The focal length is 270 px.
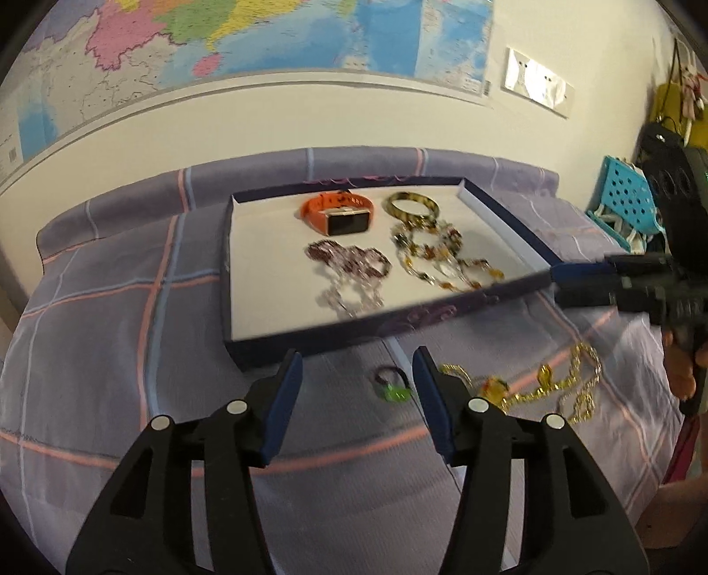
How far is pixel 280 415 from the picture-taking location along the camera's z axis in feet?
0.264

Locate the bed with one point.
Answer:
(111, 309)

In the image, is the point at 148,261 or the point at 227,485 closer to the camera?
the point at 227,485

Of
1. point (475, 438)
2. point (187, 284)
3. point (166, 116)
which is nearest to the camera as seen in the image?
point (475, 438)

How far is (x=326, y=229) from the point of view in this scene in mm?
245

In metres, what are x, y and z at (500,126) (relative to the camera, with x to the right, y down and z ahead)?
(0.265, -0.292, 0.387)

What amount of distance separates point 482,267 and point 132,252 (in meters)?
0.356

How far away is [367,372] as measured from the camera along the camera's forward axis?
0.160 m

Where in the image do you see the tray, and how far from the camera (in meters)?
(265, 292), 0.195 meters

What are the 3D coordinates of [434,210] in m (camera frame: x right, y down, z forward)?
(0.092, -0.088, 0.301)

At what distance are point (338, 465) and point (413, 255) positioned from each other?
0.597ft

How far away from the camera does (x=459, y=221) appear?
298 mm

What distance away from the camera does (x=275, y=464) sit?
4.45 inches

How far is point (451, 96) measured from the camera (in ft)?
1.080

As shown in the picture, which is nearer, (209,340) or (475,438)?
(475,438)

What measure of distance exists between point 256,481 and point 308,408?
51 millimetres

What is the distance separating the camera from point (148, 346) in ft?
0.477

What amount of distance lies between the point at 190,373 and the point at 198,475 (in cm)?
6.5

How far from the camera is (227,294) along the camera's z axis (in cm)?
16.1
